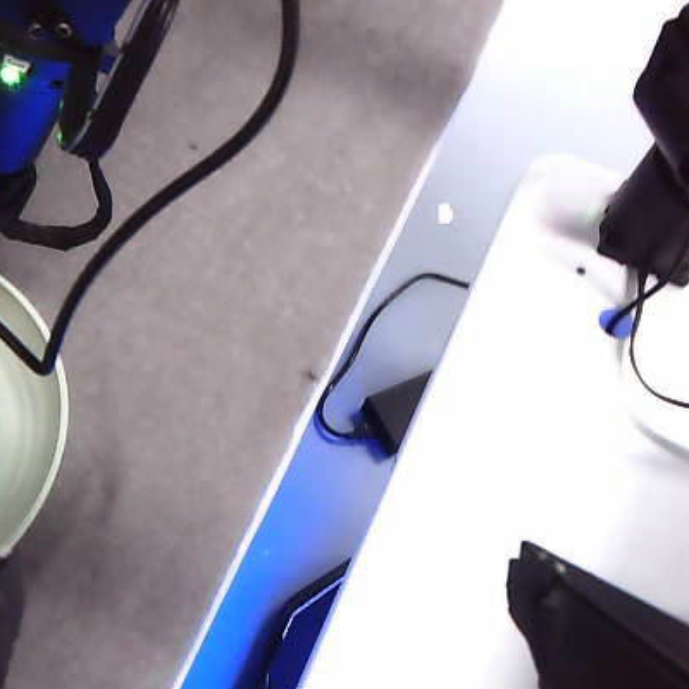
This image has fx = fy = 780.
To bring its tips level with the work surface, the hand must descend 23 cm.
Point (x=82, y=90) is 17 cm above the work surface.
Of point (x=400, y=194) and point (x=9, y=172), point (x=400, y=194) is lower.
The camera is 36 cm above the work surface.
